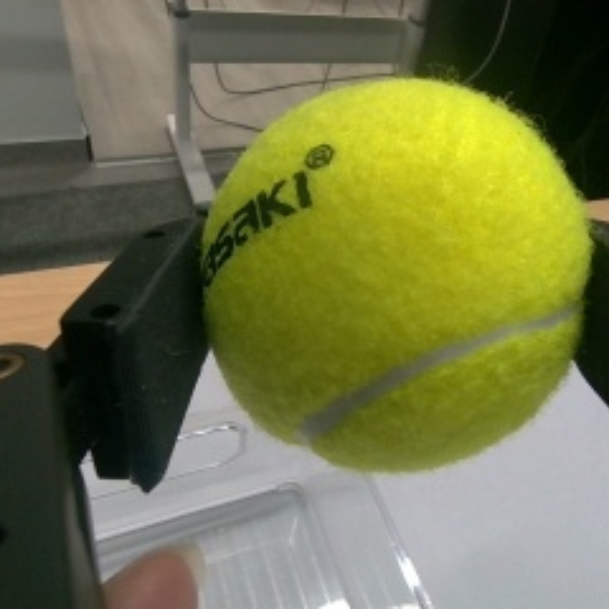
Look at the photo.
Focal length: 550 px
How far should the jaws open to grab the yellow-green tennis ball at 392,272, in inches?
2.1 inches
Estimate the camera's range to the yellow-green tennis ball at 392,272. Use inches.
2.5 inches
